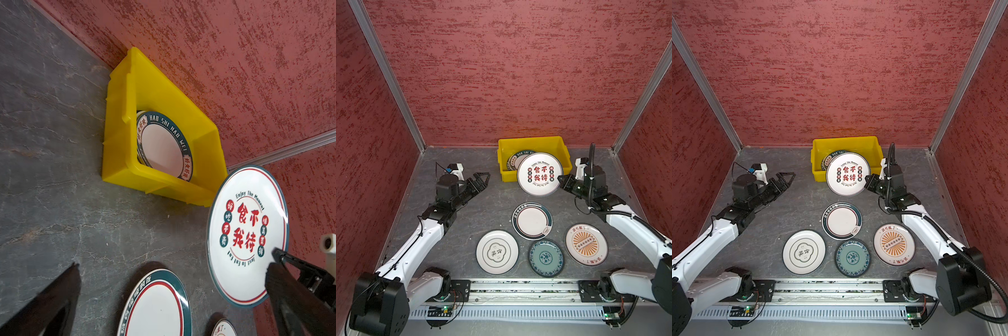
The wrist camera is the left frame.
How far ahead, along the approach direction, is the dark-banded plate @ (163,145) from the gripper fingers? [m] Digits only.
0.36

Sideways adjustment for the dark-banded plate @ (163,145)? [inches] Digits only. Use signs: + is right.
-1

